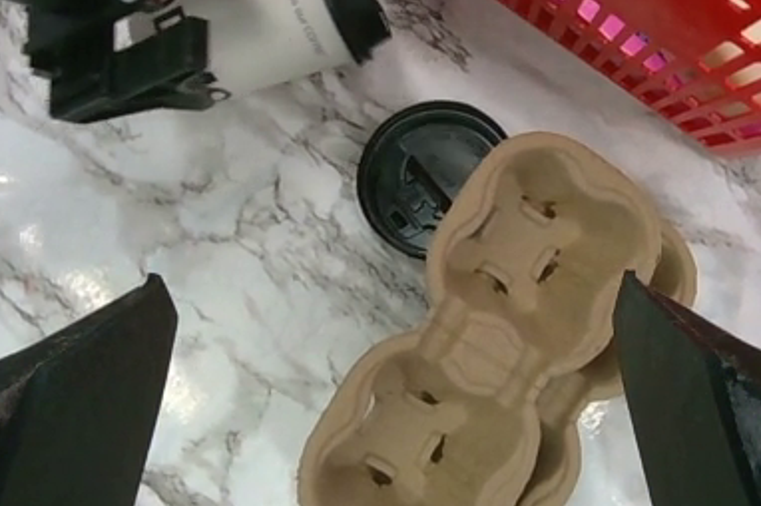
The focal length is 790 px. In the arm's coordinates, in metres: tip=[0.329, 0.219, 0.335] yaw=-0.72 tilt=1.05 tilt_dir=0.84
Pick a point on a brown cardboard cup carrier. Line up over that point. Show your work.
Brown cardboard cup carrier: at (499, 355)
Spot straight below the gripper: (407, 327)
Offset right in the image ≈ 0.044 m
Offset up in the image ≈ -0.015 m
Image right, in the arm's axes = (cos(yaw), sin(yaw)) = (cos(-0.72), sin(-0.72)) = (0.752, -0.659)
Image up, in the arm's axes = (-sin(yaw), cos(yaw)) = (0.659, 0.752)
Move = offset right × image right + offset up × image up = 0.044 × (0.752, -0.659) + (-0.015) × (0.659, 0.752) = (0.023, -0.040) m
Target = tip + move = (0.329, 0.219) + (0.023, -0.040) = (0.352, 0.179) m
Distance to move = √(0.023² + (-0.040)²) = 0.046 m
Lined up before the move (within 0.02 m)? 0.046 ≥ 0.02, so no
